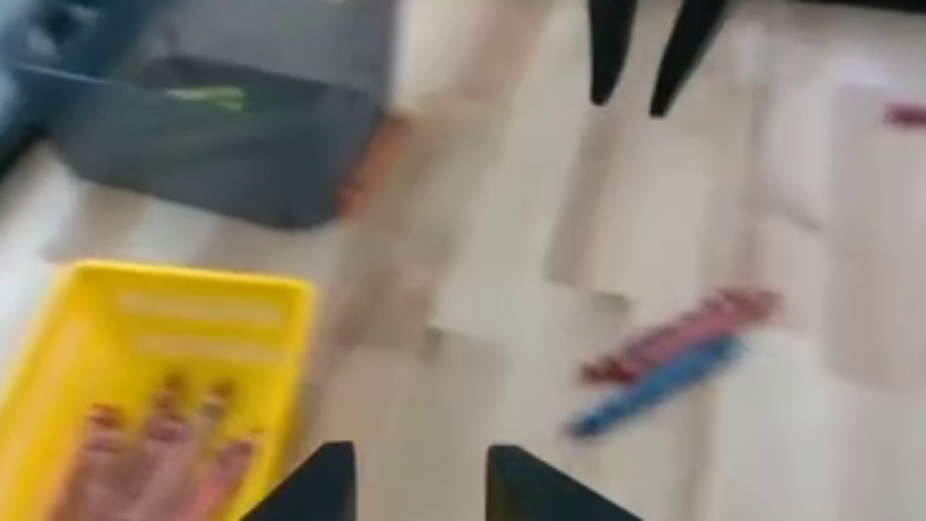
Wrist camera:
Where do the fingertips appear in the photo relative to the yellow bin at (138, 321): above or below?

In the photo, the fingertips are below the yellow bin at (138, 321).

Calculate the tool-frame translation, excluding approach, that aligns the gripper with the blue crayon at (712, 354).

It's 0.150 m right and 0.074 m down.

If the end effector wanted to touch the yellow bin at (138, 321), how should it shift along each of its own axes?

The gripper should go 0.107 m left, 0.064 m down and 0.253 m forward.

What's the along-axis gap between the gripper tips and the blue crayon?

0.240 m more.

